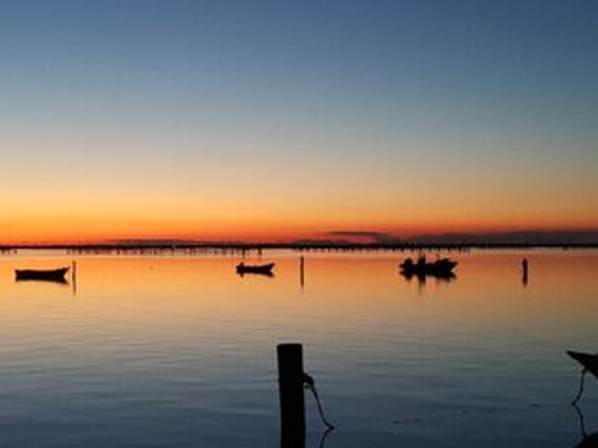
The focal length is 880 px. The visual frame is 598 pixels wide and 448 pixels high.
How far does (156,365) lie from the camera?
29810 millimetres

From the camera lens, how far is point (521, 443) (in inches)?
740

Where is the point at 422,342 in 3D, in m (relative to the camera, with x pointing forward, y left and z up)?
(36.56, -5.09, -4.93)

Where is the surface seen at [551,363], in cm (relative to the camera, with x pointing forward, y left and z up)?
(3076, -872, -485)

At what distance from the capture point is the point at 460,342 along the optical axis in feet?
120

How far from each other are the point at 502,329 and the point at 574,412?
64.4 ft

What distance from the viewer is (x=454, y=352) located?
33724 mm

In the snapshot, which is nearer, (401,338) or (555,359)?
(555,359)

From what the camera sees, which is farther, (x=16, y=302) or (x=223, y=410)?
(x=16, y=302)

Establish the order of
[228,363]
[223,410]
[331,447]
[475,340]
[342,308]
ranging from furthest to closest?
[342,308]
[475,340]
[228,363]
[223,410]
[331,447]

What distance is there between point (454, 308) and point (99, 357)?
27.8 meters

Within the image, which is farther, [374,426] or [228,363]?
[228,363]

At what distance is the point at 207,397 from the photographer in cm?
2379

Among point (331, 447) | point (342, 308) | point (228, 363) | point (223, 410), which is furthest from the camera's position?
point (342, 308)

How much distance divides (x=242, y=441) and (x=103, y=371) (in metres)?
11.2

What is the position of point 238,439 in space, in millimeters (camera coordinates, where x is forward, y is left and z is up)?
(18700, 1303, -4628)

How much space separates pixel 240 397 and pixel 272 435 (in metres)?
4.88

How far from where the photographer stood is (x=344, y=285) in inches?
3118

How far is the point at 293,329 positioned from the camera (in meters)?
42.1

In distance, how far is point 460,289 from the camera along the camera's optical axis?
72925 millimetres

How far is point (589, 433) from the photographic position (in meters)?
20.1

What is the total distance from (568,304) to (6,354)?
36.7 meters

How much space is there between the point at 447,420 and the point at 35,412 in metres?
10.1
